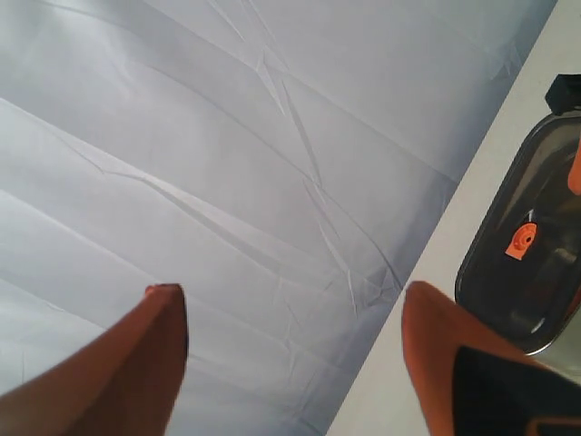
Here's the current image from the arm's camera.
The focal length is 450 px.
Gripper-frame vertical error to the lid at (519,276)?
5.5 inches down
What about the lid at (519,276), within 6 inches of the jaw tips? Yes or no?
no
